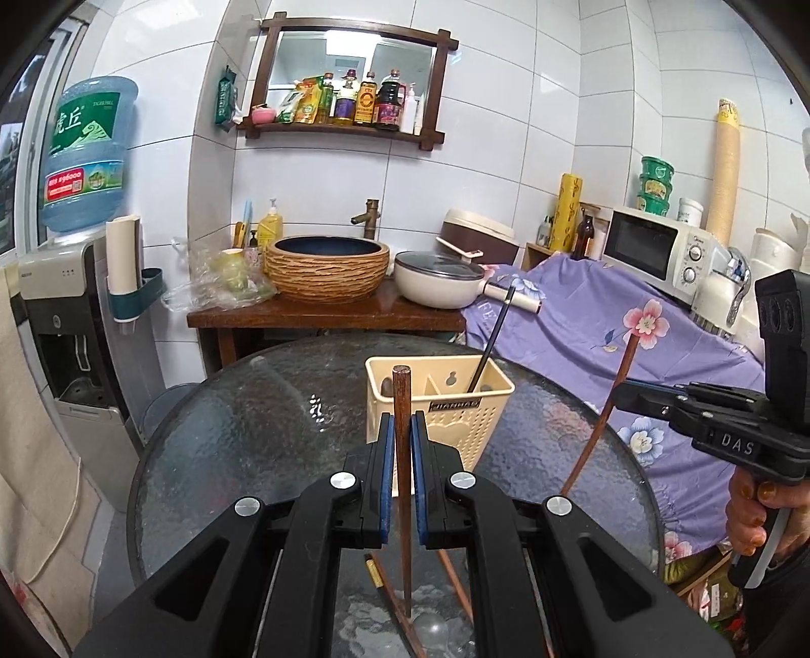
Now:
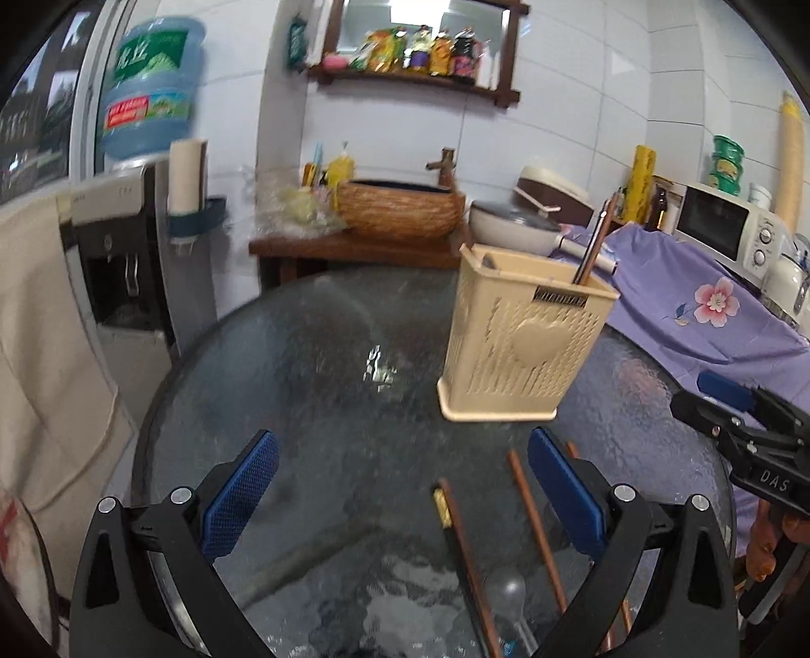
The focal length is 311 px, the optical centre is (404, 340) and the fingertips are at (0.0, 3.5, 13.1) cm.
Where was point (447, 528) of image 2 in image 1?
[380, 588]
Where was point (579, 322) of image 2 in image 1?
[476, 417]
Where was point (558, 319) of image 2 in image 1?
[455, 419]
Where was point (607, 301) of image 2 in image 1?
[502, 396]
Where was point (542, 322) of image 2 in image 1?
[441, 423]
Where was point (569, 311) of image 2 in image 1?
[465, 411]
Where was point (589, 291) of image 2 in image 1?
[480, 394]
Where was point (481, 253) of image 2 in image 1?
[381, 377]
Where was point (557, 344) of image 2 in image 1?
[459, 433]
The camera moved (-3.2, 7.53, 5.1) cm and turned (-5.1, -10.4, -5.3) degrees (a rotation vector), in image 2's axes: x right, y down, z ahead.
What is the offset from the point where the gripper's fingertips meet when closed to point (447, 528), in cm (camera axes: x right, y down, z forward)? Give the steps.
In image 1: (380, 588)
Lens distortion: too large to triangulate
Depth by eye ≈ 20.2 cm
Right of the camera ≈ 3.2 cm
Down from the camera ≈ 14.2 cm
From the fingertips = (right, down, depth) - fingertips = (3.2, 14.2, 20.2) - (0.0, 3.5, 13.1) = (3.2, 10.7, 7.1) cm
If I closed now, would that point be between the fingertips? no
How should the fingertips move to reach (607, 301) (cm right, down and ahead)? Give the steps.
In image 1: (502, 396)
Lens distortion: too large to triangulate
Depth by eye ≈ 22.9 cm
Right of the camera ≈ 17.7 cm
Down from the camera ≈ -3.4 cm
From the fingertips = (right, down, depth) - fingertips = (17.7, -3.4, 22.9) - (0.0, 3.5, 13.1) = (17.7, -6.9, 9.8) cm
If I closed now, would that point be between the fingertips? no
